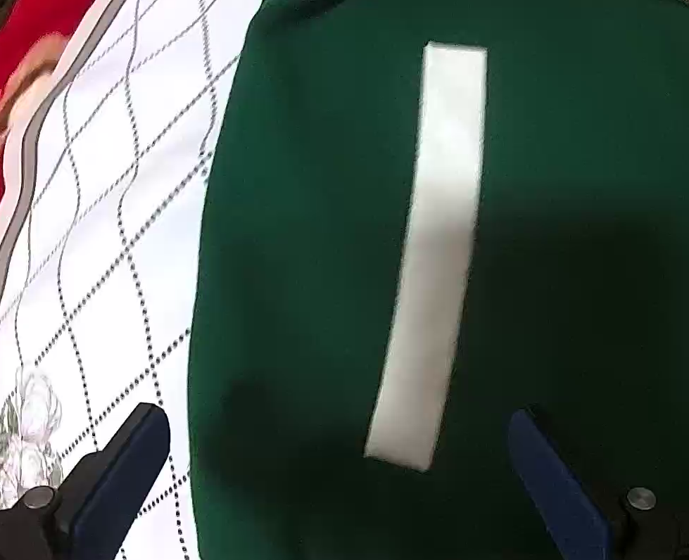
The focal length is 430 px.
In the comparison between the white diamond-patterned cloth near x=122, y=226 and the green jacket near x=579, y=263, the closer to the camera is the green jacket.
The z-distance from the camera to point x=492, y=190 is one hundred forty-seven millimetres.
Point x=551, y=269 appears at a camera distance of one hundred thirty-nine millimetres.
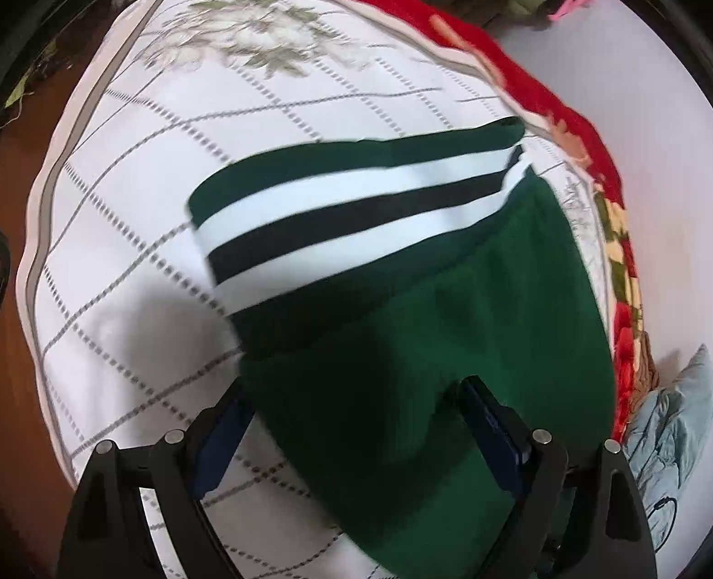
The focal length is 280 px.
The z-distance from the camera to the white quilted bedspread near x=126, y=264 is ninety millimetres.
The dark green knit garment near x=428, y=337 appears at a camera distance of one hundred twenty-one millimetres.
